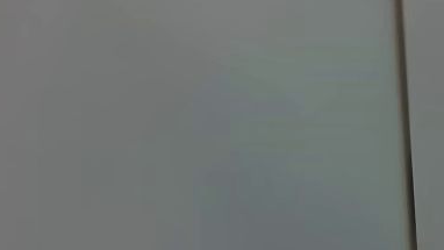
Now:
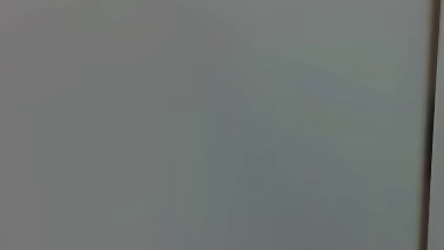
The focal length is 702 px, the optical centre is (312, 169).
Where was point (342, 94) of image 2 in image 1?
[327, 162]
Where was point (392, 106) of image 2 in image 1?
[372, 168]
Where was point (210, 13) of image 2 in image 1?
[203, 100]
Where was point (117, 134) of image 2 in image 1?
[130, 216]
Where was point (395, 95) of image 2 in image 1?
[374, 158]
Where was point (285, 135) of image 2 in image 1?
[280, 203]
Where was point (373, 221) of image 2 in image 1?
out of view
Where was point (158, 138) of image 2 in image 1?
[167, 216]
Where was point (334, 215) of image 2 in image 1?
out of view
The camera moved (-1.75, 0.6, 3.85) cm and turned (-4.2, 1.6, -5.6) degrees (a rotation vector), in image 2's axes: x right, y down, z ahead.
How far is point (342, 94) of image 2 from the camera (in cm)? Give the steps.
Same point in image 1: (327, 162)
Lens distortion: small
Corrected for the turn = (327, 162) rotated by (4.2, -1.6, 5.6) degrees = (311, 111)
Shift in x = 311 - 342 = -31 px
Pixels from centre = 311 - 312 = -1 px
Depth = (focal length * move right - pixels from centre * move ahead) / shift = (702 * (-1.75) - (-1) * 3.85) / (-31) = (-1228.5 - (-3.85)) / (-31) = -1224.65 / (-31) = 39.5 cm
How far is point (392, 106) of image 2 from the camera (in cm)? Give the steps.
Same point in image 1: (372, 168)
Lens distortion: small
Corrected for the turn = (372, 168) rotated by (4.2, -1.6, 5.6) degrees = (355, 121)
Shift in x = 355 - 392 = -37 px
Pixels from centre = 355 - 312 = 43 px
Depth = (focal length * move right - pixels from centre * move ahead) / shift = (702 * (-1.75) - 43 * 3.85) / (-37) = (-1228.5 - 165.55) / (-37) = -1394.05 / (-37) = 37.7 cm
